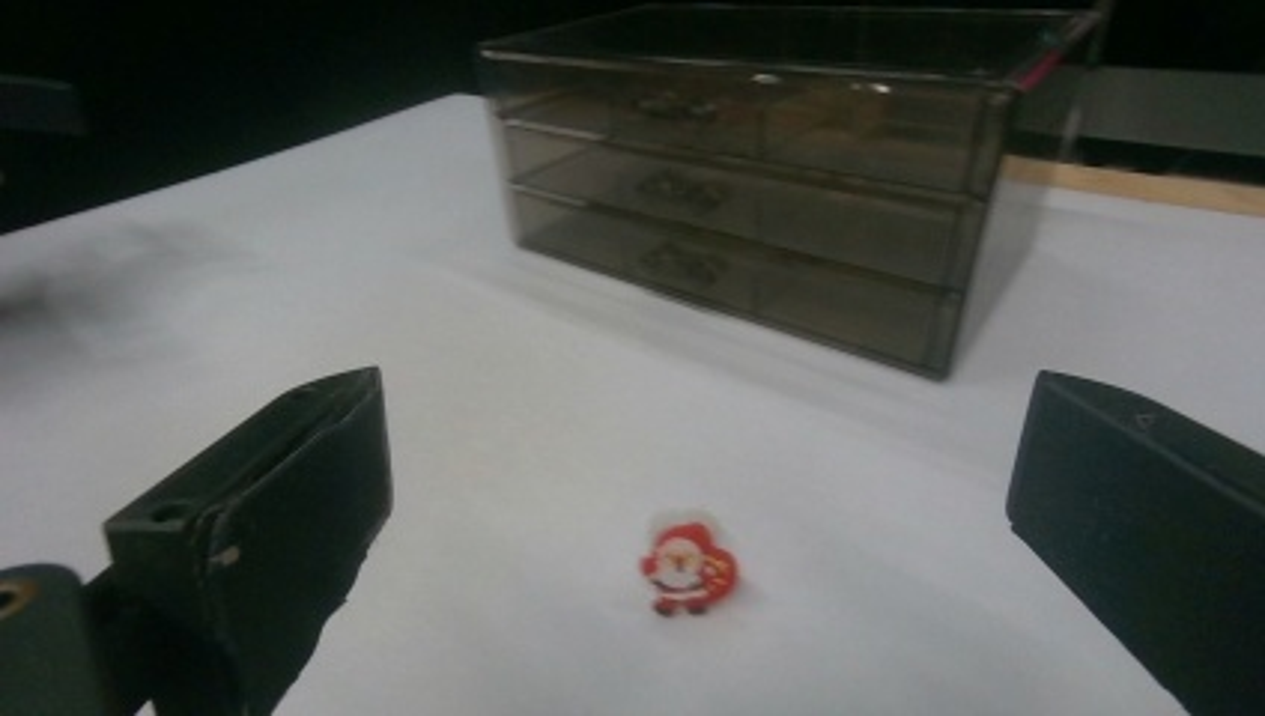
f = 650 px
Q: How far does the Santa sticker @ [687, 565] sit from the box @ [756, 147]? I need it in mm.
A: About 153 millimeters.
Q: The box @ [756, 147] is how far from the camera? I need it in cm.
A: About 23.9 centimeters from the camera.
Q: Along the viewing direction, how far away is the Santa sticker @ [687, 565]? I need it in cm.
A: It's roughly 16.7 centimeters from the lens.
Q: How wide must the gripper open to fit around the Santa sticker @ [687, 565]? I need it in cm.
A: I'd put it at 2.2 centimeters.
